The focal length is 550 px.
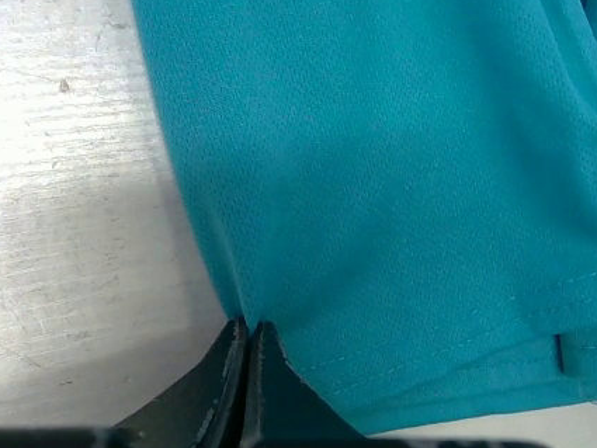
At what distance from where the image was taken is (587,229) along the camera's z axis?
0.551 feet

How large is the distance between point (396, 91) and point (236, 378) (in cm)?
9.1

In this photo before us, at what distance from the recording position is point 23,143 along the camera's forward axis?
0.13 m

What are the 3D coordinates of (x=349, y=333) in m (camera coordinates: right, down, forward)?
(0.014, 0.031, 0.154)

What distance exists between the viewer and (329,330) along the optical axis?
0.15m

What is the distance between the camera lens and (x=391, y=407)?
0.16 meters

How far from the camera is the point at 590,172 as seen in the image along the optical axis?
16.0 cm

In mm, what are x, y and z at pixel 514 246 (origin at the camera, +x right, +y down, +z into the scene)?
(65, 7, 168)

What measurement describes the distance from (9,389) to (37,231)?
0.132 feet

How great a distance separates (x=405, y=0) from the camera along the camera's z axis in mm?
152

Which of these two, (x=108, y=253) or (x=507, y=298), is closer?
(x=108, y=253)

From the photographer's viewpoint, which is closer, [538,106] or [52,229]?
[52,229]

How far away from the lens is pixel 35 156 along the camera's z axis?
0.428ft

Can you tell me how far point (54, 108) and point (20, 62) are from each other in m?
0.01

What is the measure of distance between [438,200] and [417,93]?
0.03 metres

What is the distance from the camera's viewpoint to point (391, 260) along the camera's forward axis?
0.515ft

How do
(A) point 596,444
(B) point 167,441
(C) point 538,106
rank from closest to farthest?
(B) point 167,441 < (C) point 538,106 < (A) point 596,444

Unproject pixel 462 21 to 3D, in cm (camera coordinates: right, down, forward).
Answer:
(4.4, -5.4, 15.4)

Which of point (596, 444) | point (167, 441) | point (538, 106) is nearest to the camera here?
point (167, 441)

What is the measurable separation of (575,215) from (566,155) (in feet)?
0.06

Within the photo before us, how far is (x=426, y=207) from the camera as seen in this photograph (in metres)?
0.16
